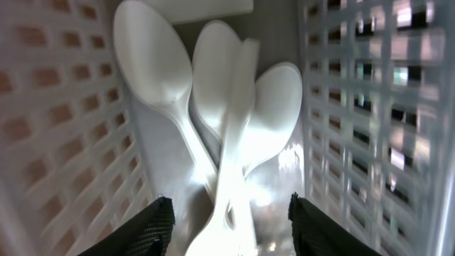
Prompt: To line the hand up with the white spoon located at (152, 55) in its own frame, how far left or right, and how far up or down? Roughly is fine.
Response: Left: 4 centimetres, up: 5 centimetres

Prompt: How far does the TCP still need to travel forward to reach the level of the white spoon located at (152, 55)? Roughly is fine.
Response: Approximately 6 centimetres

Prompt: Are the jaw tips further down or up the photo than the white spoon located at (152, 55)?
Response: Down

